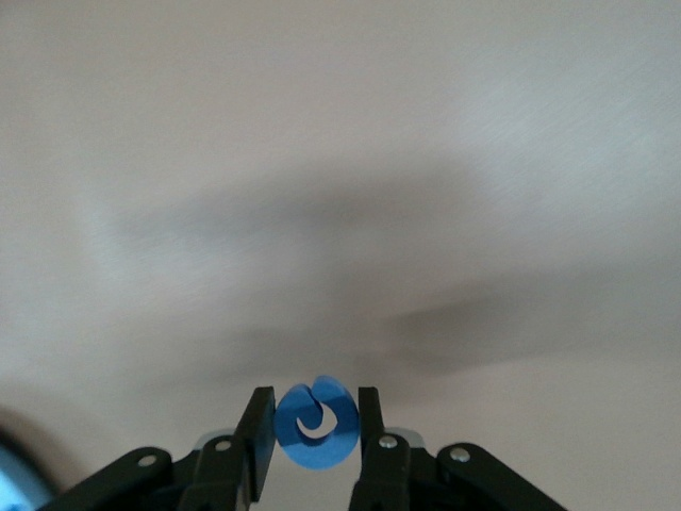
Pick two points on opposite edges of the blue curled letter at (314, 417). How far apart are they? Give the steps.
True span ≈ 3.2 cm
Endpoints: (302, 385), (333, 466)
Span in pixels = √((333 − 302)² + (466 − 385)²) = 87 px
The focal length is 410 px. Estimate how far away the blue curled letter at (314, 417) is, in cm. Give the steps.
Depth = focal length × true span / span in pixels = 410 × 3.2 / 87 = 15.1 cm
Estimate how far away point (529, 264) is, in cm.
18.8
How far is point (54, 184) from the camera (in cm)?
23.8
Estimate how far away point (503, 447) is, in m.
0.206
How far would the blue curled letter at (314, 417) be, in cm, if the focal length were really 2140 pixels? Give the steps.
Depth = focal length × true span / span in pixels = 2140 × 3.2 / 87 = 78.7 cm
